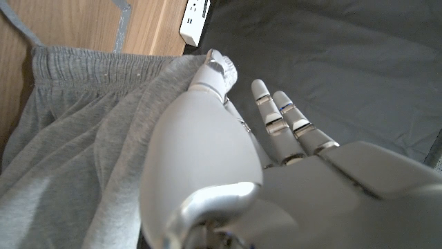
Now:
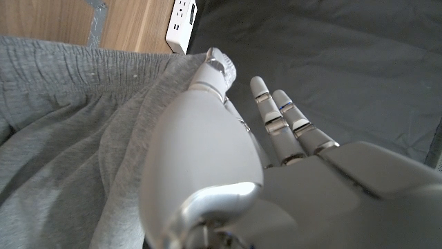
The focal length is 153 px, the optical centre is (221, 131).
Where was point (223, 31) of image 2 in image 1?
[233, 25]
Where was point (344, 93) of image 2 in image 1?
[347, 91]
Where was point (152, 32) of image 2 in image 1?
[167, 26]
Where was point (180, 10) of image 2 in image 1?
[194, 5]
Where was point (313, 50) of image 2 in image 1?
[320, 46]
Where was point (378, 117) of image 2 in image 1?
[379, 116]
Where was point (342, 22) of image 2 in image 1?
[353, 19]
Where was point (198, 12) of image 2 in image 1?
[211, 5]
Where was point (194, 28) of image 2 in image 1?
[206, 21]
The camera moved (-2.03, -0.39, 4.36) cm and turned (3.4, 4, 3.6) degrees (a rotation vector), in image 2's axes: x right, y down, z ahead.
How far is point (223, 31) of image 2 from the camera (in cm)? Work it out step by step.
In image 1: (233, 25)
Lens distortion: small, but non-square pixels can throw off triangulation
Depth ≈ 48.1 cm
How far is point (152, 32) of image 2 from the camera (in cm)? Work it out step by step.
In image 1: (167, 26)
Lens distortion: small, but non-square pixels can throw off triangulation
Depth ≈ 37.0 cm
